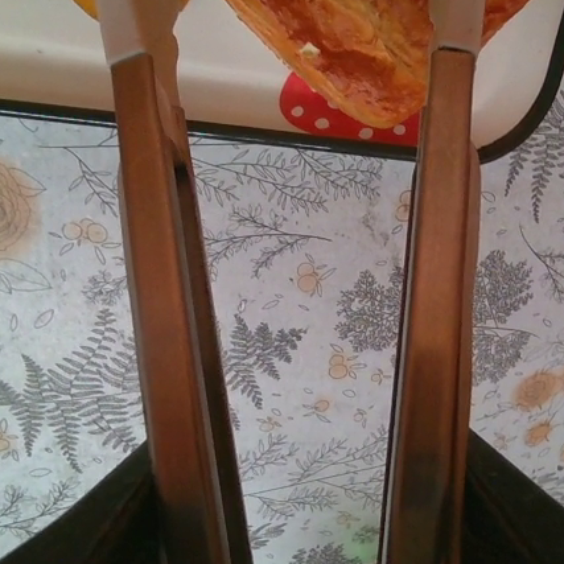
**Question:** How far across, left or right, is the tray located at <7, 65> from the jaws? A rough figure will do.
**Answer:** 11 cm to the left

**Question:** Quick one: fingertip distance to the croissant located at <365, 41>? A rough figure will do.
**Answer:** 16 cm

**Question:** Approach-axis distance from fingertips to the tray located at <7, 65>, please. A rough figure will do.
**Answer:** 14 cm

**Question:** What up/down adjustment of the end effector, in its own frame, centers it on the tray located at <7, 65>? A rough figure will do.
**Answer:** 5 cm up

